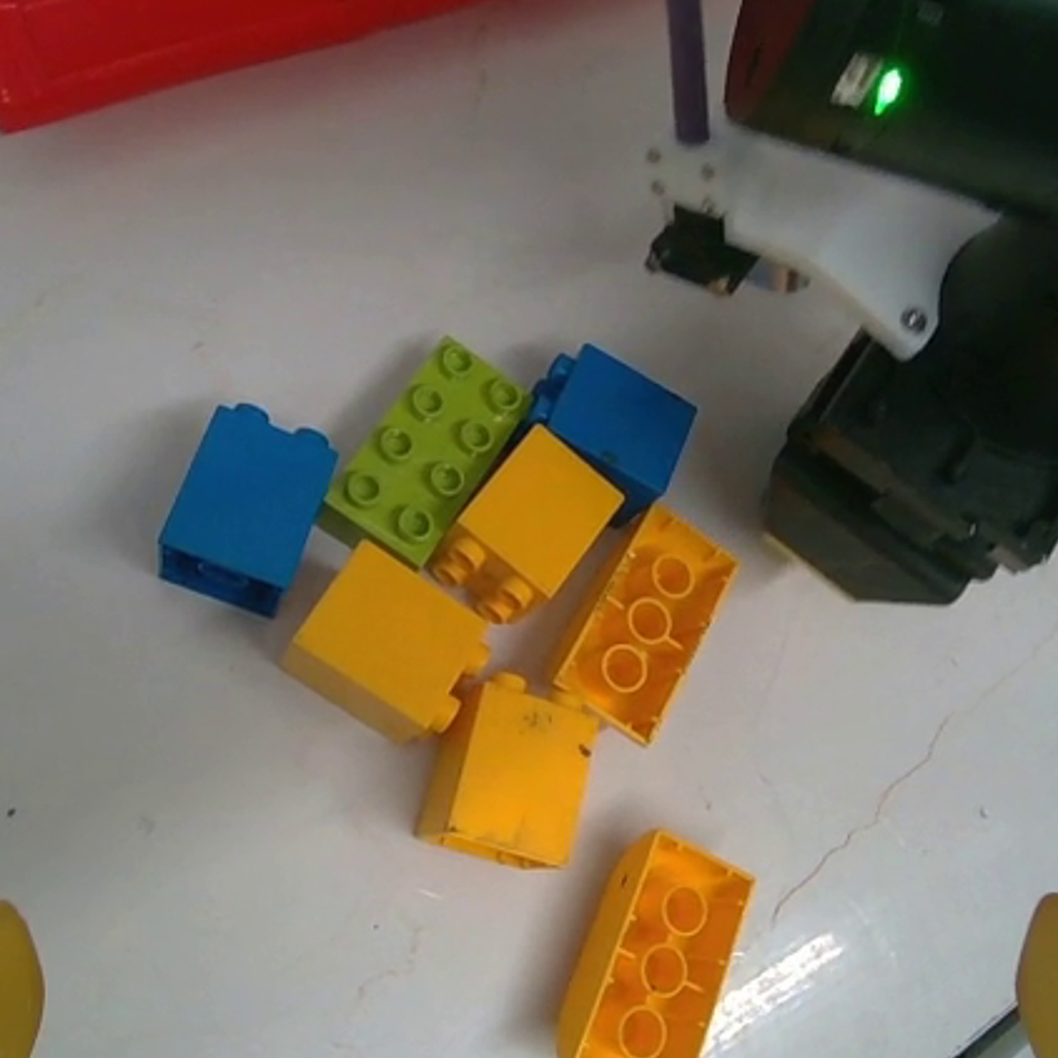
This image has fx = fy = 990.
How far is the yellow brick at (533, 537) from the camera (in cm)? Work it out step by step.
True size ≈ 3.1 cm
Endpoints: (480, 494), (573, 570)
Apparent size = √((573 − 480)² + (570 − 494)²) = 120 px
Distance from the camera = focal length × true size / apparent size = 990 × 3.1 / 120 = 25.6 cm
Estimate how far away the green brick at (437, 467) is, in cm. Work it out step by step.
True size ≈ 3.1 cm
Endpoints: (379, 426), (473, 493)
Apparent size = √((473 − 379)² + (493 − 426)²) = 115 px
Distance from the camera = focal length × true size / apparent size = 990 × 3.1 / 115 = 26.7 cm
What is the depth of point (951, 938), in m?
0.303
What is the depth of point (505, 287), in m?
0.314
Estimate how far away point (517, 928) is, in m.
0.260
